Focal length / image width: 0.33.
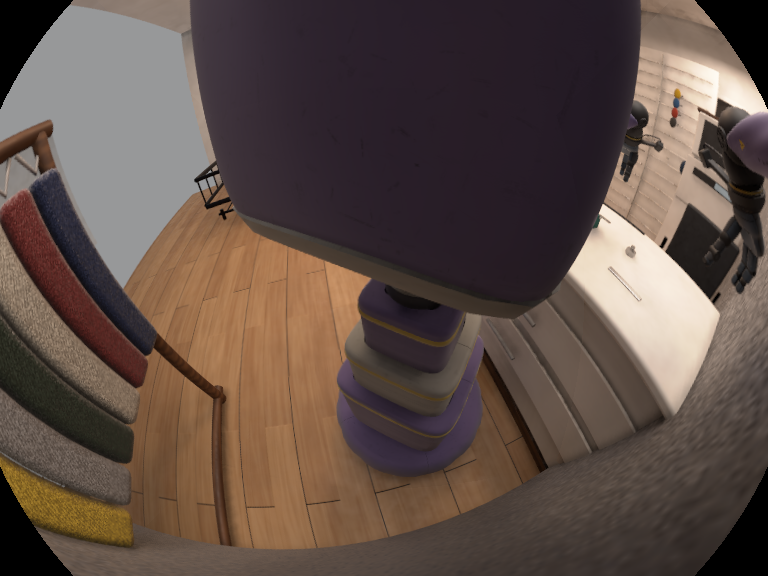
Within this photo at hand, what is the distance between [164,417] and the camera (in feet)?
2.994

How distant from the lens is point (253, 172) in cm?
17.1

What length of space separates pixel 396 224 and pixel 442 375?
409 millimetres

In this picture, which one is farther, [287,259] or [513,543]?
[287,259]

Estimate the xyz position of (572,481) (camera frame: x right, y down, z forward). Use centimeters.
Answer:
(42.5, 43.7, 34.3)

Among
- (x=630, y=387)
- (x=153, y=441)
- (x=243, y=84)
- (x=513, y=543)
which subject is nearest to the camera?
(x=243, y=84)

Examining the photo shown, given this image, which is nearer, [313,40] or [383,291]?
[313,40]

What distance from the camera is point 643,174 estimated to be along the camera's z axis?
1692 mm

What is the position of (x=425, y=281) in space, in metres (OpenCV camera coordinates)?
(0.026, -0.004, 0.157)

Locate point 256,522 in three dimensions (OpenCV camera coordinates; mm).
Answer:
(-515, 947, 625)

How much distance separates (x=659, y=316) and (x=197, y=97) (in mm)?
5272

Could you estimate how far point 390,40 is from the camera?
0.233 ft

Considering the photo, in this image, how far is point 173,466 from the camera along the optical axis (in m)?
0.730

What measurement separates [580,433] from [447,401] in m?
0.489

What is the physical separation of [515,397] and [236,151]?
113.4cm

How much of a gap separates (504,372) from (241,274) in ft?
6.025

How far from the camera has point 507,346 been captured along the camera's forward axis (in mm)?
852

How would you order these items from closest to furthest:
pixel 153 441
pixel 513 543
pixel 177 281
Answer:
pixel 513 543 < pixel 153 441 < pixel 177 281

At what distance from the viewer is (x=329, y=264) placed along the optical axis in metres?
1.744

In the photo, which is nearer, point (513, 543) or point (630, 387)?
point (513, 543)

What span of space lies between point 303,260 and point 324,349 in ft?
2.637

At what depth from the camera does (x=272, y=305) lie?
149.2cm

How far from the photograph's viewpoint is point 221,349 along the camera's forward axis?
4.123ft
